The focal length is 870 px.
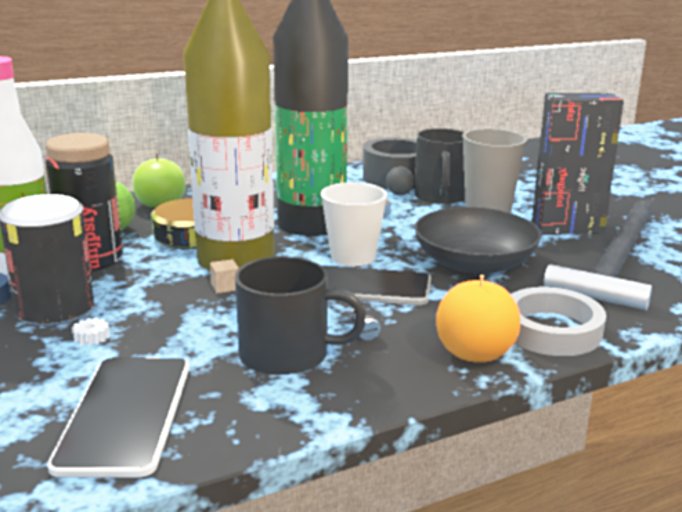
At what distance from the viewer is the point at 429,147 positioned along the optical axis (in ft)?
3.79

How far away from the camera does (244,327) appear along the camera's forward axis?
0.77 m

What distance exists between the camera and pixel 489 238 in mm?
1040

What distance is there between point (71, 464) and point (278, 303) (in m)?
0.21

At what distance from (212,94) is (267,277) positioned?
204 mm

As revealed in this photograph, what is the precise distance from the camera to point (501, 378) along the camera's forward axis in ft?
2.52

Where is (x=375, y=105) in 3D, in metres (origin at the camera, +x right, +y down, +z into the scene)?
(0.061, -0.261, 1.511)

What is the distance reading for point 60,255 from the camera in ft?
2.72

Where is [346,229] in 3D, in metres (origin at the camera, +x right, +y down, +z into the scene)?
(0.006, -0.030, 0.965)

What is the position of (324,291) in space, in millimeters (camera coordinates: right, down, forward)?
(-14, 31, 771)

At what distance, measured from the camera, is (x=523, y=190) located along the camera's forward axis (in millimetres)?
1236

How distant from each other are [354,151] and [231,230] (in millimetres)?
618

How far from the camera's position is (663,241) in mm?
1066

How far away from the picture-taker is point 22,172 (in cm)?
88.4

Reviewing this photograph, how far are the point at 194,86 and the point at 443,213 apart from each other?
13.11 inches

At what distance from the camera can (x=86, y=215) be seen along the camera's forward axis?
37.02 inches

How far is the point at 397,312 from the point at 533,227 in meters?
0.22
